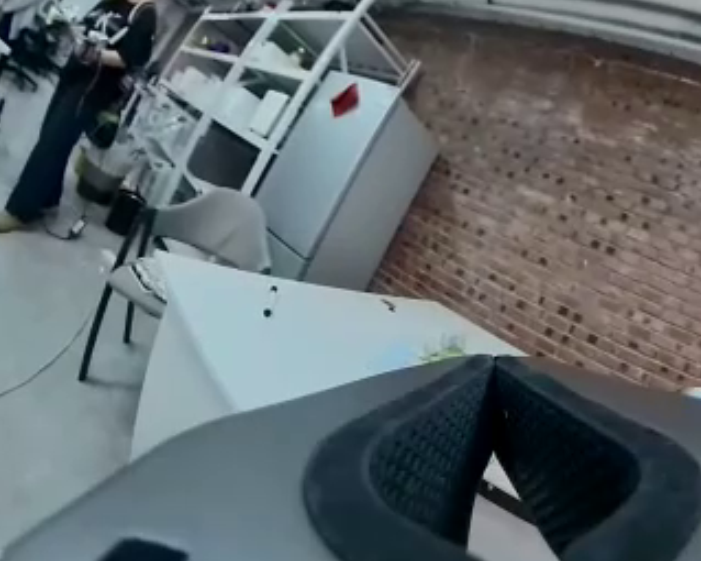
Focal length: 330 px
Question: Is the point at (653, 278) in front of the point at (499, 29), as seen from the camera?
Answer: yes

Question: From the camera's viewpoint, is the point at (499, 188) closer in than the point at (455, 49)?
Answer: yes

Question: In this picture, how far from the camera is the point at (420, 355) in m?
Answer: 0.84 m or so.

